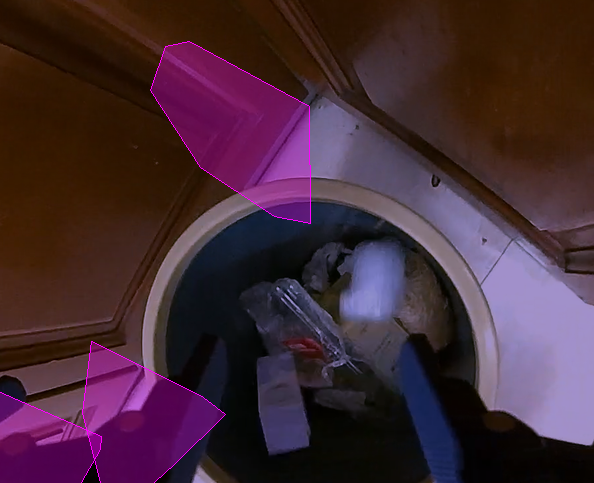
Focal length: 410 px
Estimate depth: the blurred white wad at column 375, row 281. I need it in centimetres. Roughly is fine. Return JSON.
{"answer_cm": 33}

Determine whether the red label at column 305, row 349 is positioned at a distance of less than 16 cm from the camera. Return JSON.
{"answer": false}

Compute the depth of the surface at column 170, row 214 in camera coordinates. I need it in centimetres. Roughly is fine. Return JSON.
{"answer_cm": 39}

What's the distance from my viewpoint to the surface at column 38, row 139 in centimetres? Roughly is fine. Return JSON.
{"answer_cm": 21}

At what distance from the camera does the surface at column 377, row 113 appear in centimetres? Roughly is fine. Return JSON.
{"answer_cm": 37}

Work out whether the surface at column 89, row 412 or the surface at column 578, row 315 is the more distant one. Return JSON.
{"answer": "surface at column 89, row 412"}

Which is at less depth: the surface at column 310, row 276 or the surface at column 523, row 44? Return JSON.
{"answer": "surface at column 523, row 44"}

